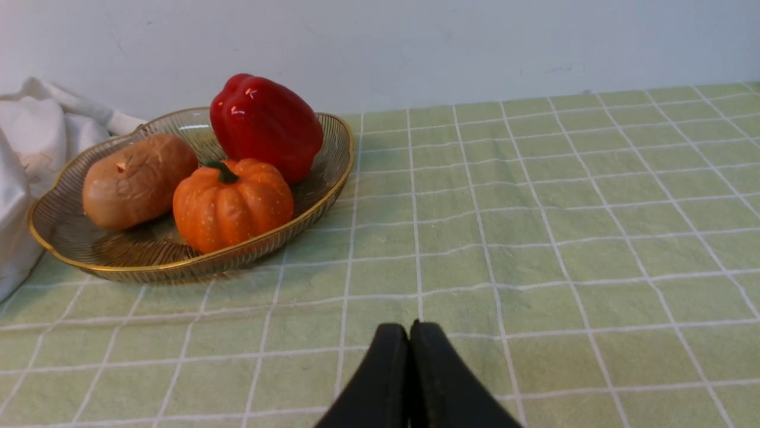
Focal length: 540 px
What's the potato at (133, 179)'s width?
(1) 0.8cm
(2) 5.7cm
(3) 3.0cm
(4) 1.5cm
2
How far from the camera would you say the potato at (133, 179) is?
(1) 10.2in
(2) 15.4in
2
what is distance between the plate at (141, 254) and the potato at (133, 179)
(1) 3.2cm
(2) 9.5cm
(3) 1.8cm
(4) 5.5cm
4
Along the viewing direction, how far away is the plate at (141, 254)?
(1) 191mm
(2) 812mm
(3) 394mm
3
